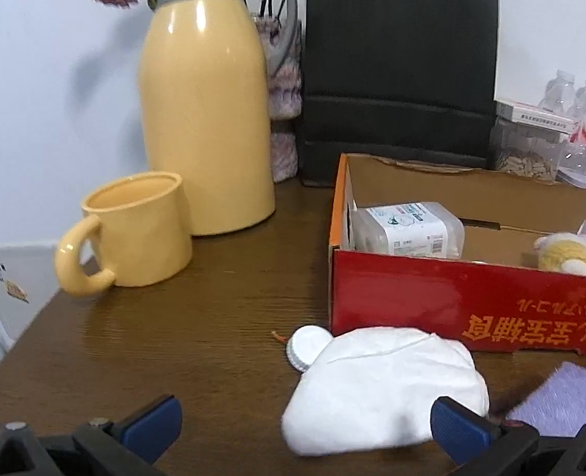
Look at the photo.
How far would I have to move to get from pixel (546, 433) to pixel (559, 401) in a straight line? (Unit: centimeters) Number only.
2.7
Work out how far pixel (559, 401) is from the camera's viewpoint. (Unit: centimeters) Number only.
13.1
In three-dimensional space, how far apart are pixel (415, 37) and pixel (217, 378)? (Unit: centimeters) Number only.
45.2
which is deeper pixel (323, 249) or pixel (546, 433)
pixel (323, 249)
Pixel (174, 121) — depth? (Unit: centimeters) Number only.
34.2
What's the z-distance of pixel (510, 102) from the camera? (Unit: centimeters) Number only.
43.7
Compared with pixel (217, 378), is pixel (415, 37) farther from the camera? Return a boolean.
True
